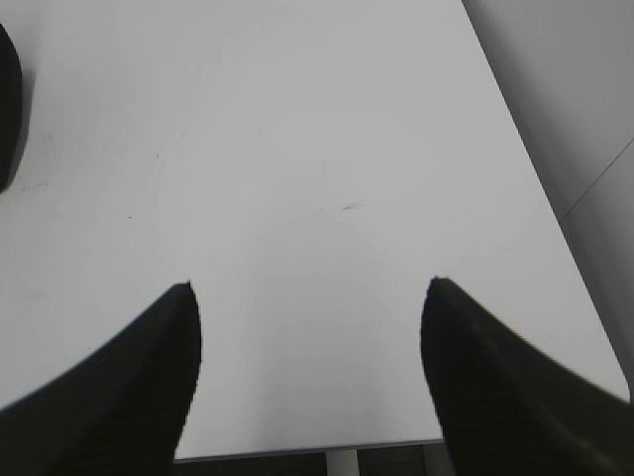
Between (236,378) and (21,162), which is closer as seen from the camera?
(236,378)

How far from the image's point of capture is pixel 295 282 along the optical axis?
335 millimetres

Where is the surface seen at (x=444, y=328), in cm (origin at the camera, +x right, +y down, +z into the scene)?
(2.7, 2.3, 10.5)

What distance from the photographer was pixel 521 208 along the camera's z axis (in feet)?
1.225

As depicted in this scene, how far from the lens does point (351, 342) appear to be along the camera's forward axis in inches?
12.40

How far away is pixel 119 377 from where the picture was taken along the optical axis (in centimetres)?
7.8

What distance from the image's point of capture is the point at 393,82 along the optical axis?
1.443 feet

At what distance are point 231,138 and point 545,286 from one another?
0.862 ft

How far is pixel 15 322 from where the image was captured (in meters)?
0.324

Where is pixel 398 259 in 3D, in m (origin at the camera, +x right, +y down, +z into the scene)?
(0.057, 0.028, 0.347)

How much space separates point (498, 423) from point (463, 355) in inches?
0.67

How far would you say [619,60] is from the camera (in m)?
0.350

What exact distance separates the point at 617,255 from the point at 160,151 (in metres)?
0.364

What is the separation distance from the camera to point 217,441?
0.282 m

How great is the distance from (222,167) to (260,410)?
186mm

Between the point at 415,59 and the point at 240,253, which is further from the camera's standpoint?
the point at 415,59

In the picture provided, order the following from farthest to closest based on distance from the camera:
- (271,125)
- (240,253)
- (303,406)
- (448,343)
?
1. (271,125)
2. (240,253)
3. (303,406)
4. (448,343)
